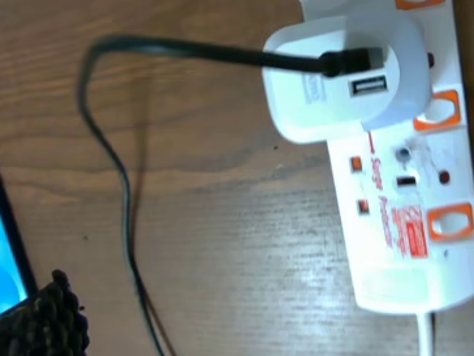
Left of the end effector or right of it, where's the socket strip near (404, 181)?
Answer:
right
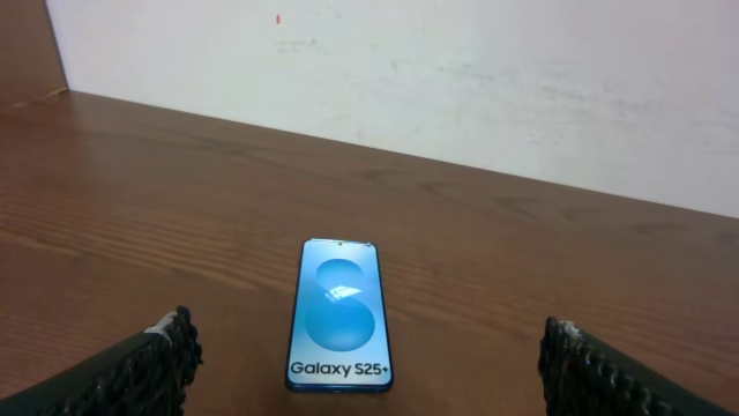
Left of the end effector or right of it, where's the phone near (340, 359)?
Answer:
left
